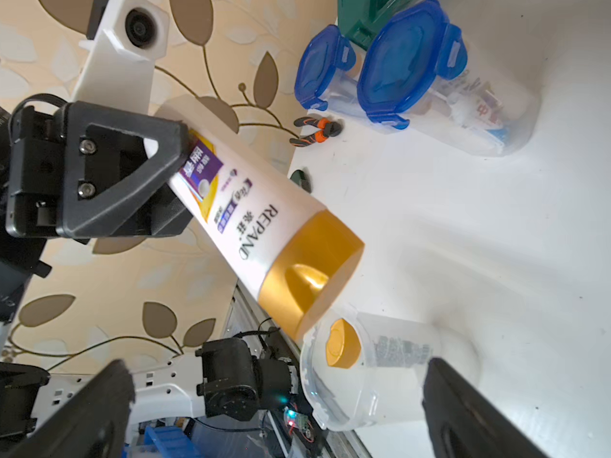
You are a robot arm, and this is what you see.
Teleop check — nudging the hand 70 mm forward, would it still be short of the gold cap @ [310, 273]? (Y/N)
N
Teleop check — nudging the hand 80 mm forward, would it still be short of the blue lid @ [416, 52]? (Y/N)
Y
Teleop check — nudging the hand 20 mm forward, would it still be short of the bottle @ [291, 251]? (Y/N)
Y
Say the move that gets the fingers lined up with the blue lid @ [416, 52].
102 mm to the right and 69 mm up
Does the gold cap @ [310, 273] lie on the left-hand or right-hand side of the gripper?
Right
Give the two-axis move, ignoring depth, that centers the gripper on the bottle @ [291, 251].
6 mm to the right and 17 mm up
